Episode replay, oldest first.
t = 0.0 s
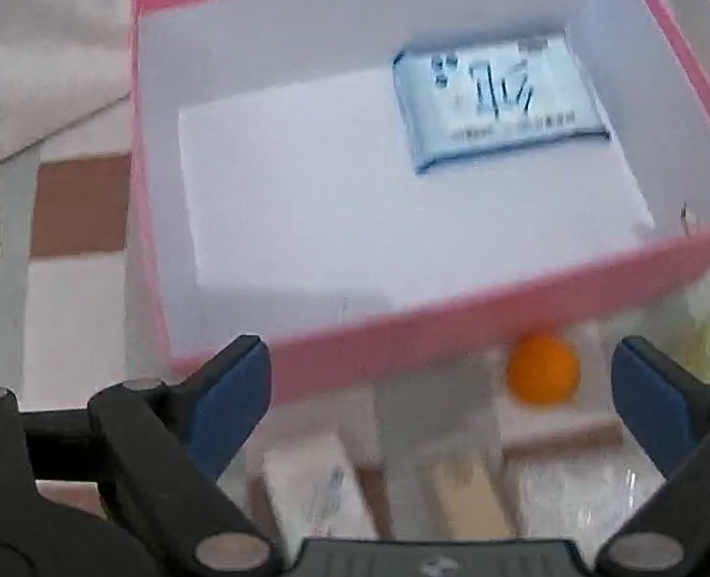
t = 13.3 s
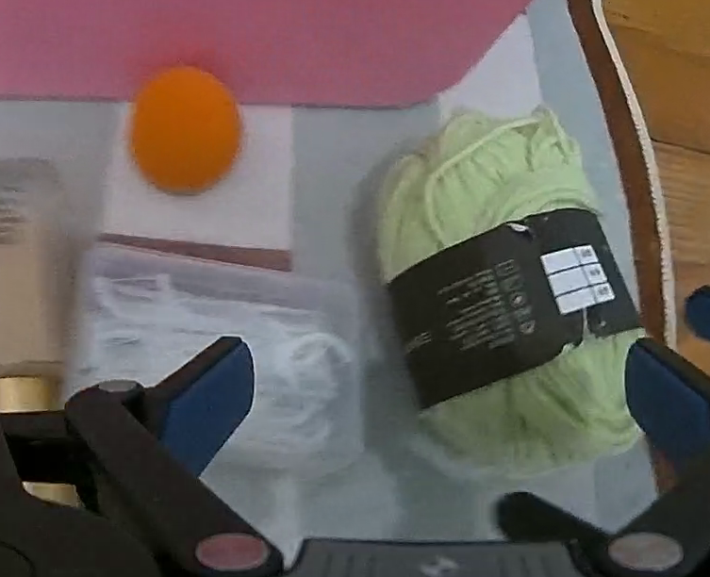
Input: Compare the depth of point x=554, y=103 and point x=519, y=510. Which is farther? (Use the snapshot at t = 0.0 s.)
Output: point x=554, y=103
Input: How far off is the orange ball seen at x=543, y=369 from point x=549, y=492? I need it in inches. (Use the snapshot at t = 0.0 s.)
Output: approx. 2.4 inches
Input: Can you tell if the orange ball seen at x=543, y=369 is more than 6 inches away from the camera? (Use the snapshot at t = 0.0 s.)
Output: yes
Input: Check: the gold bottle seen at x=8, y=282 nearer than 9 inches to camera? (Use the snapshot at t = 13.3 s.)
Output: yes
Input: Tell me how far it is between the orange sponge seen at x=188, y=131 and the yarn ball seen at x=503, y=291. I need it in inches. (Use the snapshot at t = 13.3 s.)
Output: approx. 4.2 inches
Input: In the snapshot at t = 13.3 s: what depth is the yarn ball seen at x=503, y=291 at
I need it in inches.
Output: approx. 7.8 inches
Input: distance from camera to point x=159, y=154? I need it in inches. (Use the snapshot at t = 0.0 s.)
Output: approx. 13.6 inches
